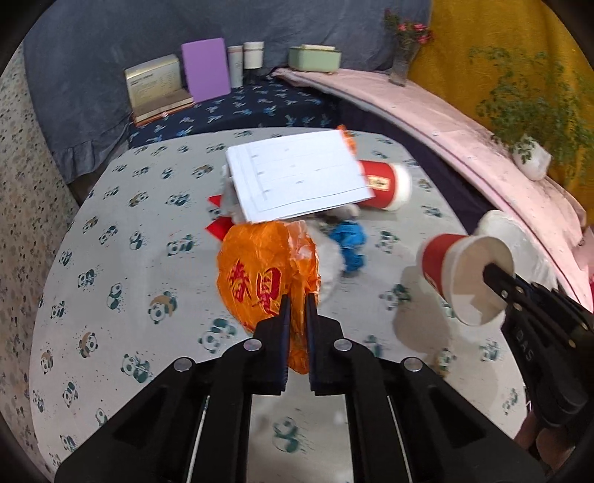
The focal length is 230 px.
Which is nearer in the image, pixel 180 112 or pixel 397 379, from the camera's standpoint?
pixel 397 379

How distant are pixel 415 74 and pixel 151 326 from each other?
4.755ft

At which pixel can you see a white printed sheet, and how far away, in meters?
[297, 174], 0.179 meters

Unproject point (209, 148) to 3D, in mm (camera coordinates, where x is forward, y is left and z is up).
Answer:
(381, 166, 173)

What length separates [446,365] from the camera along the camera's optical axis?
174 mm

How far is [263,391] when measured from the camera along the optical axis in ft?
0.204

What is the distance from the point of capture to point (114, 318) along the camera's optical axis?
17.7cm

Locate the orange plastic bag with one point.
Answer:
[267, 275]

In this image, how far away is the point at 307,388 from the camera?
16.4 cm

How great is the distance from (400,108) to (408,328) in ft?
1.863

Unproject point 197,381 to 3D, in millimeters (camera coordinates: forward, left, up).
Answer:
(60, 34, -47)

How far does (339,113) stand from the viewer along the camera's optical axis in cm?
76.8

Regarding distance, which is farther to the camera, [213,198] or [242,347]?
[213,198]

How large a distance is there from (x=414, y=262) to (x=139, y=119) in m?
0.799

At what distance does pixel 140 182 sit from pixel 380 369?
41.8cm

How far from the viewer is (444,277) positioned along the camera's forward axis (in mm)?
131

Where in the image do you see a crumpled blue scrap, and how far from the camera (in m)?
(351, 241), 0.234 m

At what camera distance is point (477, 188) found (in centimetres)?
38.3

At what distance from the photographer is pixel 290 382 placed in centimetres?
16.6

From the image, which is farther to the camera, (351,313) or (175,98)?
(175,98)
